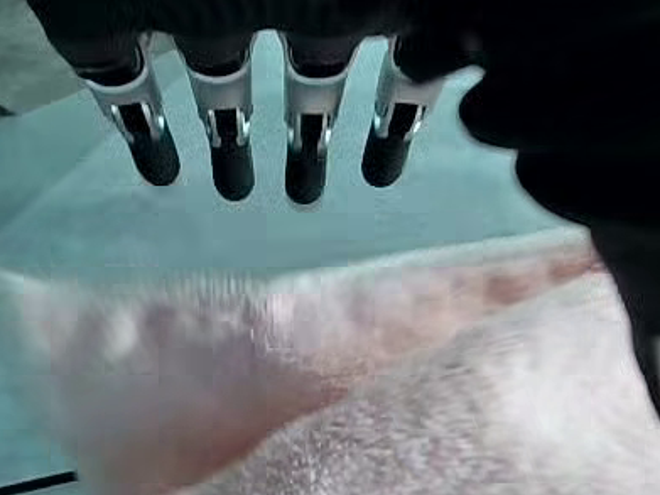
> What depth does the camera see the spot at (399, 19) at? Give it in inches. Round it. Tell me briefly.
Maybe 3 in.
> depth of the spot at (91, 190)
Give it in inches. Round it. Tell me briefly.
It's 13 in away.
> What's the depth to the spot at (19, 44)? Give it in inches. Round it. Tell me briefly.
It's roughly 11 in from the lens.
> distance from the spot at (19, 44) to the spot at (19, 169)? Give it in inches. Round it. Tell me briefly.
Approximately 4 in.
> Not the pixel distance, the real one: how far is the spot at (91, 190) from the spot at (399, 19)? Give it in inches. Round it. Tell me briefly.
12 in or so.
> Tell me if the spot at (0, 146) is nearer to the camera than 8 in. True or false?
false
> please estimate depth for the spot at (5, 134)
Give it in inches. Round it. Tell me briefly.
The depth is 13 in.
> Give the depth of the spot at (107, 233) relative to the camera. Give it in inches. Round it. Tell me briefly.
Close to 12 in.
